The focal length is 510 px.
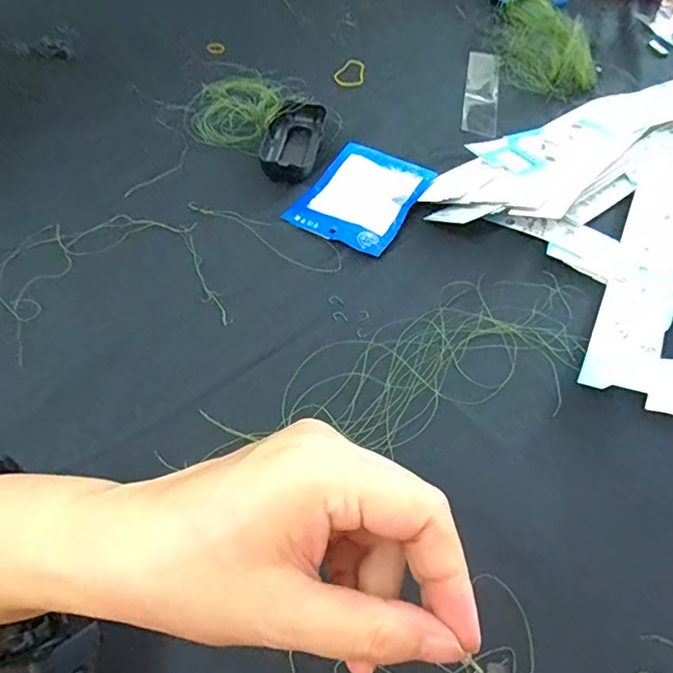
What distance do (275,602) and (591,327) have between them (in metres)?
0.341

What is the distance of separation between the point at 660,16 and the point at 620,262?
572mm

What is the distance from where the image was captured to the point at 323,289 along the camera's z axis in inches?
16.20

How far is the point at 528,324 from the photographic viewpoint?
403 mm

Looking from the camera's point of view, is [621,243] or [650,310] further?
[621,243]

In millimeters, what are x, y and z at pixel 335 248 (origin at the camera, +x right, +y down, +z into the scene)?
(0, -76, 441)

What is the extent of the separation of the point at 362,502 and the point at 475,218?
34.3 centimetres

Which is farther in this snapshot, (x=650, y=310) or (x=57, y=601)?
(x=650, y=310)

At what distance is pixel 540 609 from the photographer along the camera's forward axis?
0.937 ft

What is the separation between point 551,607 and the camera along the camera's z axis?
0.944ft

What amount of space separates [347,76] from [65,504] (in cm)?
57.6

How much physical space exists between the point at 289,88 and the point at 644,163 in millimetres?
367

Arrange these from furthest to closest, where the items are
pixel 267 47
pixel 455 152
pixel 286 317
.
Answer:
pixel 267 47 > pixel 455 152 > pixel 286 317

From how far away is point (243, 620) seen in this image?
0.155 metres

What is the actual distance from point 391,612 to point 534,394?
0.798 feet

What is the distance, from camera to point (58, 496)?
0.190 meters

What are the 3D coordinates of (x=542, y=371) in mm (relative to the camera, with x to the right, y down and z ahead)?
(153, 26, 374)

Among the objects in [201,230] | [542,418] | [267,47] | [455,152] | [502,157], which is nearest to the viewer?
[542,418]

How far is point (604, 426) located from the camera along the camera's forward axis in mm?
355

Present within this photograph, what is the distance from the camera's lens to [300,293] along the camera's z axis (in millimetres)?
405

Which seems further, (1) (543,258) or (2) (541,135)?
(2) (541,135)

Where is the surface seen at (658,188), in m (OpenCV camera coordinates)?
(0.313, -0.144, 0.491)

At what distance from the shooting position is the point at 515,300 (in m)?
0.419
